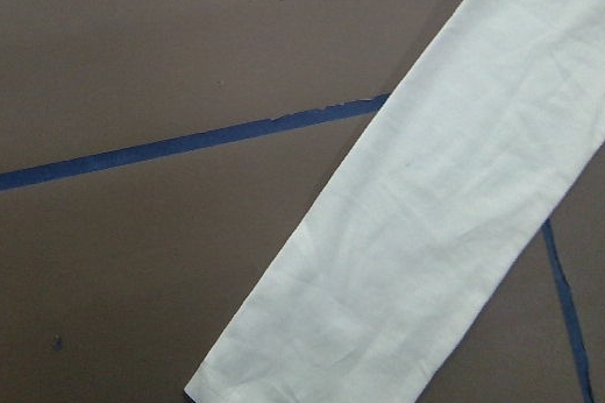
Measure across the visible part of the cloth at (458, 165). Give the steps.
Real span ≈ 13.1 cm
Endpoints: (381, 109), (540, 224)
Span in the image = √((540 − 381)² + (224 − 109)²) = 196 px
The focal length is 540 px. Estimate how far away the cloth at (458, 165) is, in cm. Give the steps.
Distance from the camera = focal length × real span ÷ span in the image = 540 × 13.1 ÷ 196 = 36.1 cm
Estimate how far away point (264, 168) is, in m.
0.338
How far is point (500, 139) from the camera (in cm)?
36.1
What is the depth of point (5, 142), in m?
0.319
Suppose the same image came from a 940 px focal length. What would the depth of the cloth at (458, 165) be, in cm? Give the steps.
Distance from the camera = focal length × real span ÷ span in the image = 940 × 13.1 ÷ 196 = 62.8 cm
